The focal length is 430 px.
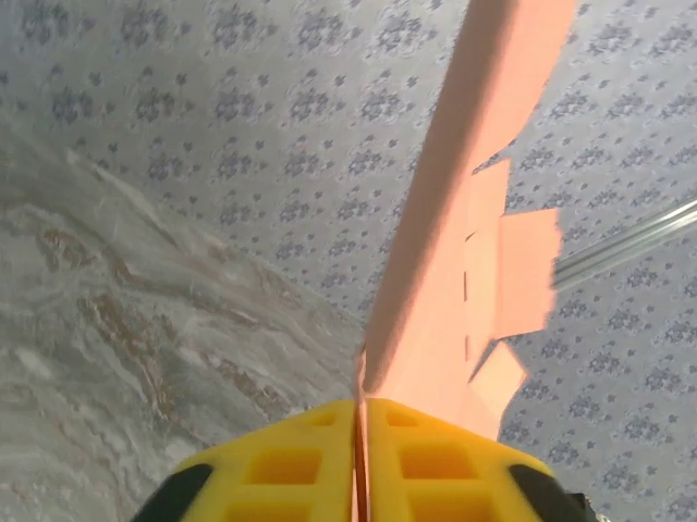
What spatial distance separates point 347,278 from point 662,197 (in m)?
0.586

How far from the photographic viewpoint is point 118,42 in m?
0.426

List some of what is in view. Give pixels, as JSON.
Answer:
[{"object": "paper box", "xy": [436, 272]}]

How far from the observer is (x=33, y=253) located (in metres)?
0.387

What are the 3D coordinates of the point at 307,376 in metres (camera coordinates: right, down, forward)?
(-0.068, 0.170, 0.632)

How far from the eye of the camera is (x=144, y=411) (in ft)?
1.312

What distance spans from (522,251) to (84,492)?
37.3cm

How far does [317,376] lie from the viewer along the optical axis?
0.653m

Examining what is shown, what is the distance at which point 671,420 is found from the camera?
2.187 ft

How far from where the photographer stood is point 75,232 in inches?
17.07

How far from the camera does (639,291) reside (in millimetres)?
772

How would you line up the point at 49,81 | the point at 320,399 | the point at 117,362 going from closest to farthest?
the point at 117,362 < the point at 49,81 < the point at 320,399

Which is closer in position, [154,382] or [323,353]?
[154,382]

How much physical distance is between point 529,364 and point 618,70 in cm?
53.4

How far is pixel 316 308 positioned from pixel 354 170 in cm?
26.7

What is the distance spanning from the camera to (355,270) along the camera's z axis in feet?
2.522

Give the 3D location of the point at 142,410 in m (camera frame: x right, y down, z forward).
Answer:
(-0.199, 0.140, 0.399)

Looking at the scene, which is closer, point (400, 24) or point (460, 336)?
point (460, 336)
